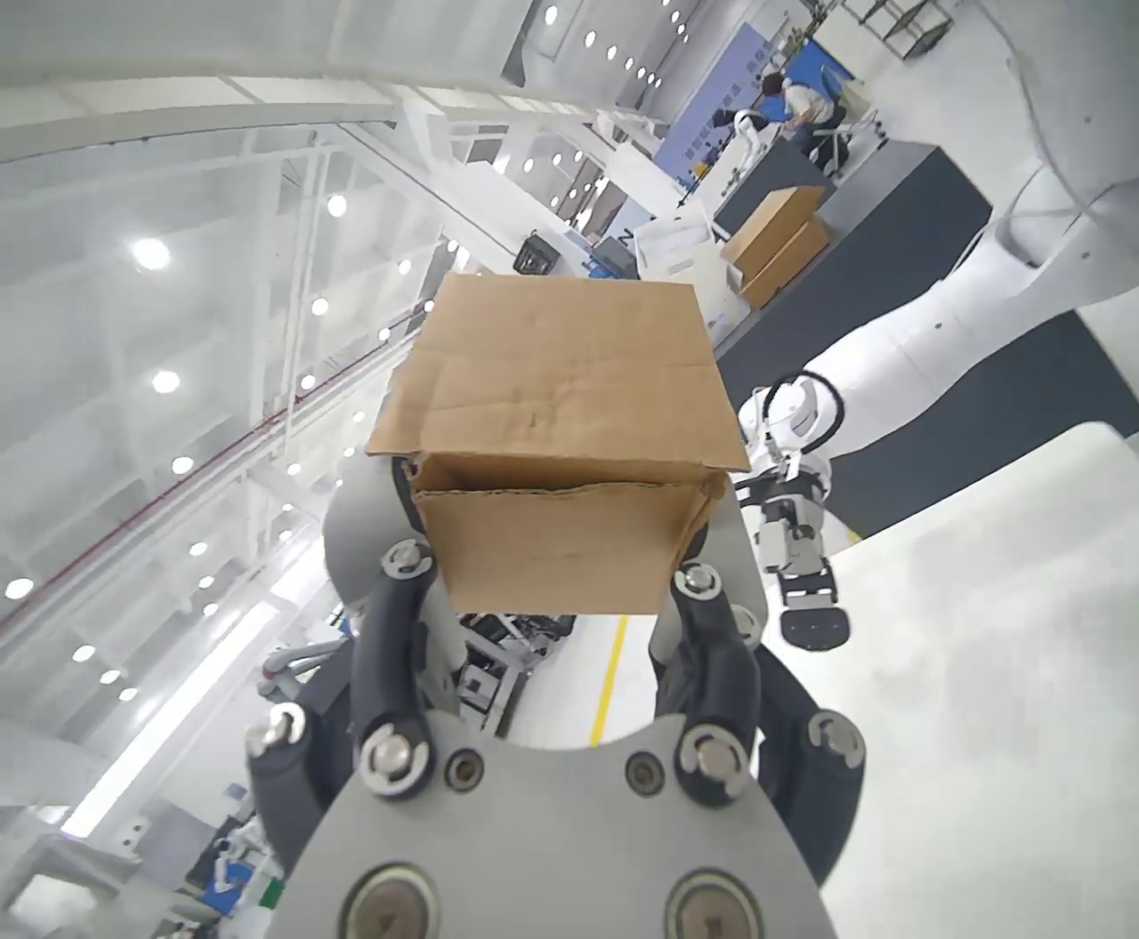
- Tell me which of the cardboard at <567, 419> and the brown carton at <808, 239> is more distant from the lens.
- The brown carton
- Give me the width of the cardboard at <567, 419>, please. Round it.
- About 0.09 m
